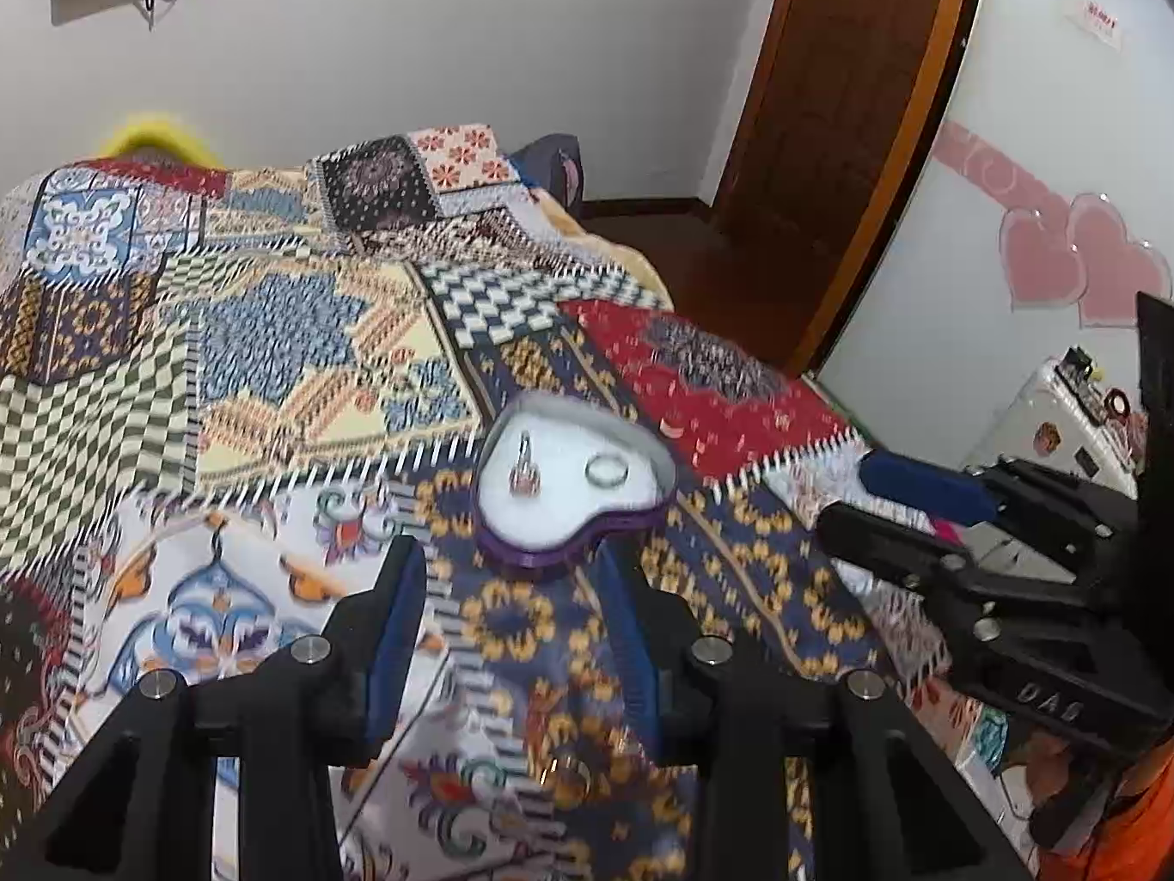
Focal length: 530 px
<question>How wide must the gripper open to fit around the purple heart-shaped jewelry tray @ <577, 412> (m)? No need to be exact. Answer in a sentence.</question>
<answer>That'd be about 0.09 meters.</answer>
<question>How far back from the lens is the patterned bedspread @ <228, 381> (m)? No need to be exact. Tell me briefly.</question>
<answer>0.30 meters from the camera.</answer>
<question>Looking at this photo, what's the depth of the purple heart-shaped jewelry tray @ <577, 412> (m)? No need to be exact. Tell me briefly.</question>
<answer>Maybe 0.28 meters.</answer>
